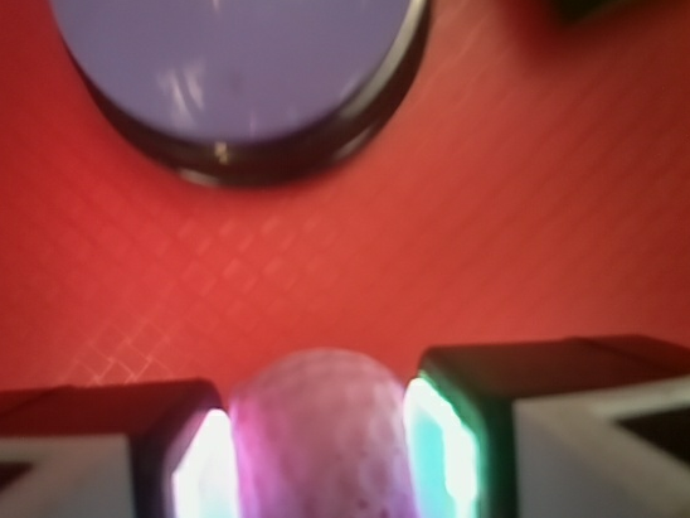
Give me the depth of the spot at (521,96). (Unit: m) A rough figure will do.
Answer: 0.13 m.
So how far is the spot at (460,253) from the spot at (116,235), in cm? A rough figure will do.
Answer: 12 cm.
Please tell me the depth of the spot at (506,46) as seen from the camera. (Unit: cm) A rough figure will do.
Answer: 13 cm.
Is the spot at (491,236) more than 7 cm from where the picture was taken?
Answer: Yes.
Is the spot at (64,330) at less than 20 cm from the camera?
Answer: Yes.
